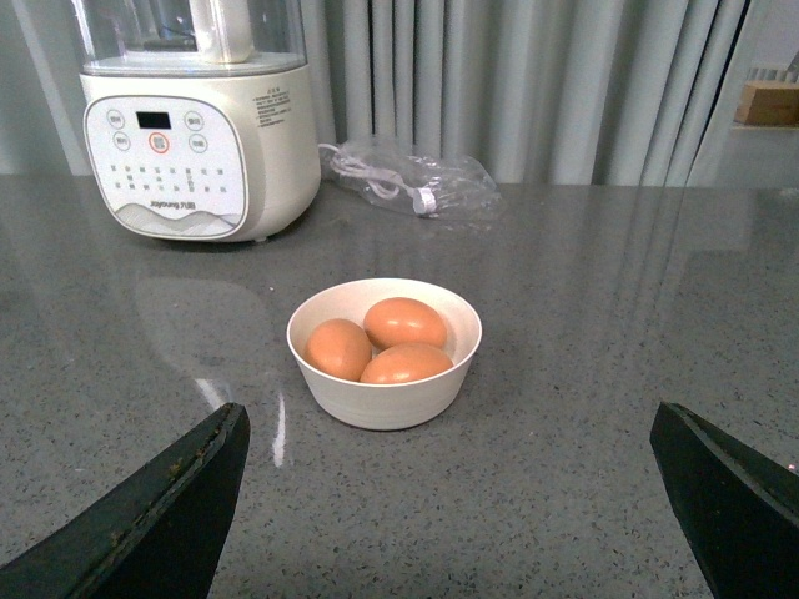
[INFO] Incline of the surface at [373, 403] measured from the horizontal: 76°
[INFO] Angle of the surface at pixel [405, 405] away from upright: 14°
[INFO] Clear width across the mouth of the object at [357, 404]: 10.8cm
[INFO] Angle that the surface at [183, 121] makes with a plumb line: 0°
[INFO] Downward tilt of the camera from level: 30°
